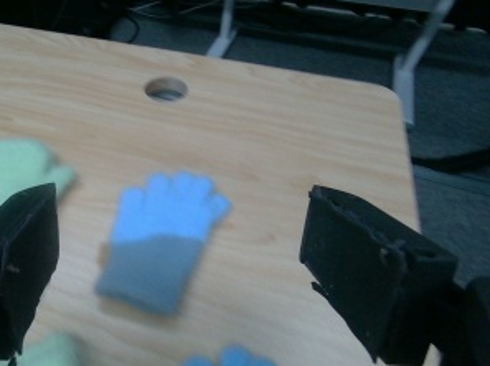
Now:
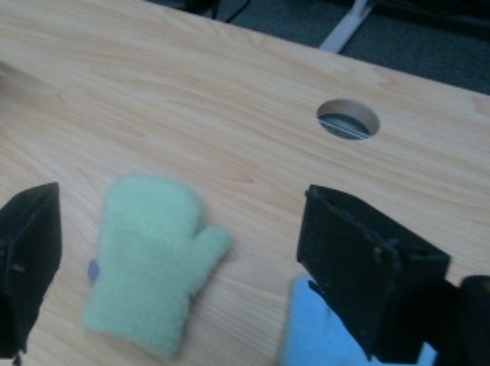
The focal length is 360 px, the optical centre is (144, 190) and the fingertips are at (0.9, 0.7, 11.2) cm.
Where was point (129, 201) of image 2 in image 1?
out of view
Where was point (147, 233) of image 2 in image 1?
[8, 176]
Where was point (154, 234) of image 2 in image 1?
[13, 175]
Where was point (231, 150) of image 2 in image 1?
[80, 120]
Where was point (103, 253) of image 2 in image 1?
out of view
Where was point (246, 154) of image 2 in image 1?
[91, 120]
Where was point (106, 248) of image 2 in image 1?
out of view
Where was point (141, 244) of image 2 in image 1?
[4, 185]
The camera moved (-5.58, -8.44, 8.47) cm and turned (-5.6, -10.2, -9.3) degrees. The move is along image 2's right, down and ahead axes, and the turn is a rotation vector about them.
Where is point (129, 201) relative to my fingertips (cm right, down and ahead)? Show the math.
Match in image 1: out of view, so can't triangulate
Depth ~ 24.4 cm
Right of the camera = (x - centre x) * depth / focal length = (129 - 144) * 24.4 / 360 = -1.0 cm
Down from the camera = (y - centre y) * depth / focal length = (201 - 190) * 24.4 / 360 = 0.7 cm
Offset = (right, down, depth) - fingertips = (-1.0, 0.7, 24.4) - (0.9, 0.7, 11.2) = (-1.9, 0.0, 13.2) cm
Between the fingers? no
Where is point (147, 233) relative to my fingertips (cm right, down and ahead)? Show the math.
Match in image 1: (8, 176)
Lens distortion: small
With the camera's turn undone = (8, 176) rotated by (5.6, 10.2, 9.3) degrees = (83, 126)
Parallax in y = 126 - 233 = -107 px
Pixels from centre = 126 - 190 = -64 px
Depth = (focal length * move down - pixels from centre * move ahead) / parallax = (360 * (-8.44) - (-64) * 8.47) / (-107) = (-3038.4 - (-542.08)) / (-107) = -2496.32 / (-107) = 23.3 cm
Right of the camera = (x - centre x) * depth / focal length = (147 - 144) * 23.3 / 360 = 0.2 cm
Down from the camera = (y - centre y) * depth / focal length = (233 - 190) * 23.3 / 360 = 2.8 cm
Offset = (right, down, depth) - fingertips = (0.2, 2.8, 23.3) - (0.9, 0.7, 11.2) = (-0.7, 2.1, 12.1) cm
Between the fingers? no
